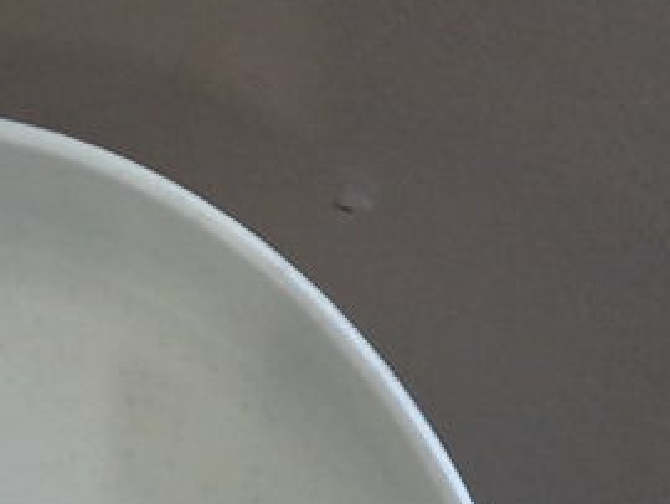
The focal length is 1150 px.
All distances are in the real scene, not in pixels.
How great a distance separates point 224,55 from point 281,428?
2.38 inches

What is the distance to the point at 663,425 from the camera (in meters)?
0.174

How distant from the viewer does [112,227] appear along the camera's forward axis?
18.4cm

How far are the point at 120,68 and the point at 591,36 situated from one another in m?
0.077

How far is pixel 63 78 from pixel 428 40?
0.061m

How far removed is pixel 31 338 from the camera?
189 millimetres

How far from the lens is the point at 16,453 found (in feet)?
0.623

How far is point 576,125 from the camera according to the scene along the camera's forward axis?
0.176 m

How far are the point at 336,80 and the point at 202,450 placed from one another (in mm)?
62

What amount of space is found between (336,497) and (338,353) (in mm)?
22

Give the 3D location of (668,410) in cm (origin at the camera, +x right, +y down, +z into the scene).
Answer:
(5.1, 2.5, 17.4)

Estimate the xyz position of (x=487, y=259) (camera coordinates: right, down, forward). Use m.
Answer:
(0.024, 0.001, 0.180)

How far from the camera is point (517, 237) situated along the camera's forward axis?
7.03 inches

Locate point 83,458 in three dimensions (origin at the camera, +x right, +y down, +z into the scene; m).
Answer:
(-0.040, 0.033, 0.188)

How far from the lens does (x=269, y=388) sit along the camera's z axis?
0.183 metres

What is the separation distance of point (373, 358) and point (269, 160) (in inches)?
1.43

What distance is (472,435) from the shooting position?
18.0 centimetres

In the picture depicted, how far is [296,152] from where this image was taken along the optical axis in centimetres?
18.6
